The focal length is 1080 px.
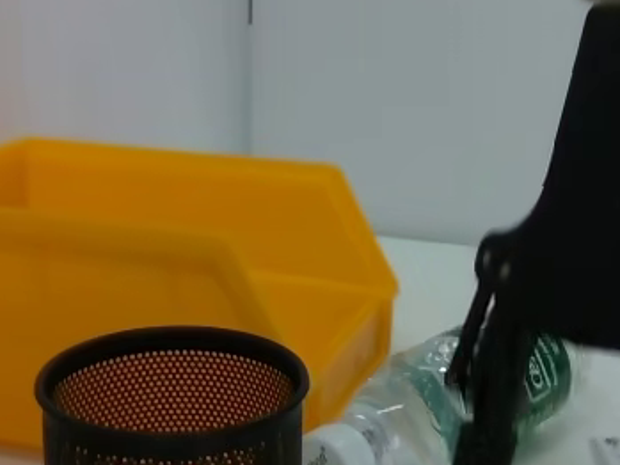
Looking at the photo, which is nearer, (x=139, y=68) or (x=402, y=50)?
(x=139, y=68)

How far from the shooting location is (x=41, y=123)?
0.61 metres

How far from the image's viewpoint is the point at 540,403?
484 mm

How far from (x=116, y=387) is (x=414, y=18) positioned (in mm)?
522

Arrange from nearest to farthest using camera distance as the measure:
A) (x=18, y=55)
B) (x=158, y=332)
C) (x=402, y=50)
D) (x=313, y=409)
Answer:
(x=158, y=332) < (x=313, y=409) < (x=18, y=55) < (x=402, y=50)

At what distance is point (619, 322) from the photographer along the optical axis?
29.9 cm

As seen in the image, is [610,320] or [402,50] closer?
[610,320]

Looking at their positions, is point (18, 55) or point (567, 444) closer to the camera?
point (567, 444)

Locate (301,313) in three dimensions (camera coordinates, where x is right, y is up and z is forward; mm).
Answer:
(-5, -41, 548)

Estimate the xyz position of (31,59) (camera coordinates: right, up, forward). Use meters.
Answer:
(-0.151, 0.094, 0.595)

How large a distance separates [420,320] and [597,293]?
36.6cm

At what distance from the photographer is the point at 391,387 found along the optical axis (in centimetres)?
44.8

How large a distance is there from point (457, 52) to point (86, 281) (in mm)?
435

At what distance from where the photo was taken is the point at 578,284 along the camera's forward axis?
1.004ft

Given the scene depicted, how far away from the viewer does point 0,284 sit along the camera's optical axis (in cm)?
46.4

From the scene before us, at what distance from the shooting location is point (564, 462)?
48.9cm

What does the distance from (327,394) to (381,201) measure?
0.41 meters

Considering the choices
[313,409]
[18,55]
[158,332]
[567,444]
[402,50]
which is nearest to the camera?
[158,332]

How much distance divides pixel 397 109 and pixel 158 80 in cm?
19.2

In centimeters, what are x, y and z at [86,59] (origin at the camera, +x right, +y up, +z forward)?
(-13.2, 10.2, 64.7)

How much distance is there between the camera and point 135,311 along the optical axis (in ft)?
1.46

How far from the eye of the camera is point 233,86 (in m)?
0.85

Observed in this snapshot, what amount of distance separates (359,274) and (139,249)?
0.14 metres
